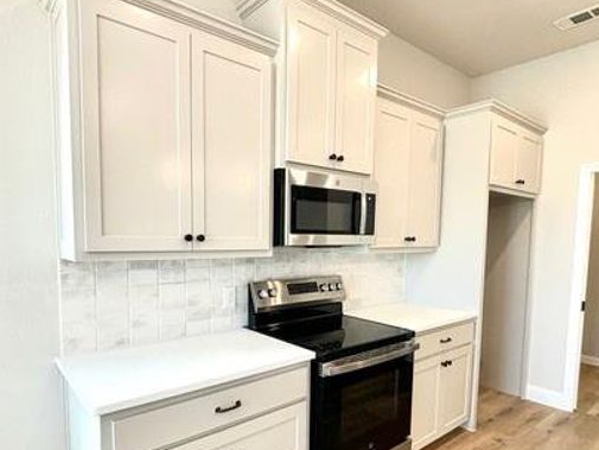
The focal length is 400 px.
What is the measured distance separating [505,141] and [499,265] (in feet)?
4.37

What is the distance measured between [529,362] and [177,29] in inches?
152

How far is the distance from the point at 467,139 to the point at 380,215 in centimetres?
99

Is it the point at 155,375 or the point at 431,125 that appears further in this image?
the point at 431,125

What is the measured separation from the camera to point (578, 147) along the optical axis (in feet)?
11.8

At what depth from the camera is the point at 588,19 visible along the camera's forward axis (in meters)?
3.21

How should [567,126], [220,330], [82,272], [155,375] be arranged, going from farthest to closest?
[567,126]
[220,330]
[82,272]
[155,375]

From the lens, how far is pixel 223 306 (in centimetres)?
224

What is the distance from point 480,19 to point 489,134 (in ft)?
2.78

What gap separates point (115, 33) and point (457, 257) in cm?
267

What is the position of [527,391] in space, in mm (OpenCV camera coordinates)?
(2092, 1546, 3669)

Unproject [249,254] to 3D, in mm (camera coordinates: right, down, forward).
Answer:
(-256, 160, 2037)

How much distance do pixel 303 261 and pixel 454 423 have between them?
1634mm

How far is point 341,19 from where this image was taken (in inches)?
92.1

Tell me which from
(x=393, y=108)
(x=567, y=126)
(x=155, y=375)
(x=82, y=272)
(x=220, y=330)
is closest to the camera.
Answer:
(x=155, y=375)

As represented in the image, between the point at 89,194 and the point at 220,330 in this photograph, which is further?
the point at 220,330

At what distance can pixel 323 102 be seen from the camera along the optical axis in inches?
89.8

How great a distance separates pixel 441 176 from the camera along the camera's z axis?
3.30m

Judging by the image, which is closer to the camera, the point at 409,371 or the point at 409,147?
the point at 409,371

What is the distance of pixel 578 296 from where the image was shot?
3.47m

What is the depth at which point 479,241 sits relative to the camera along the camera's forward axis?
307 centimetres

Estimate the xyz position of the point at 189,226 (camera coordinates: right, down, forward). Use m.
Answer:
(-0.50, 0.01, 1.80)

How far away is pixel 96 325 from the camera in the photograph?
1809 mm
